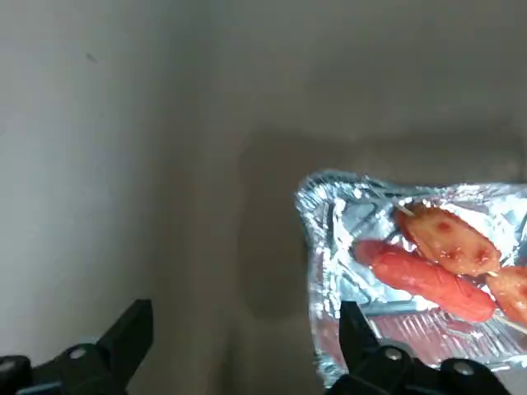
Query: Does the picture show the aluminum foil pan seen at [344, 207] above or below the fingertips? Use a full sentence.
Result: In the picture, the aluminum foil pan seen at [344, 207] is above the fingertips.
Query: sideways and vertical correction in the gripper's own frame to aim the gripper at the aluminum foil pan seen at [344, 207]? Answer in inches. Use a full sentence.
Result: The alignment correction needed for the aluminum foil pan seen at [344, 207] in the gripper frame is 2.6 inches to the right and 1.4 inches up.
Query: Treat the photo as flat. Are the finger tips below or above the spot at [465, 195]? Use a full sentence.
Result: In the photo, the finger tips are below the spot at [465, 195].
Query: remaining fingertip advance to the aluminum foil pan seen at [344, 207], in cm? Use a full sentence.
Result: Measured along the approach axis, the fingertips are short of the aluminum foil pan seen at [344, 207] by 9.1 centimetres.
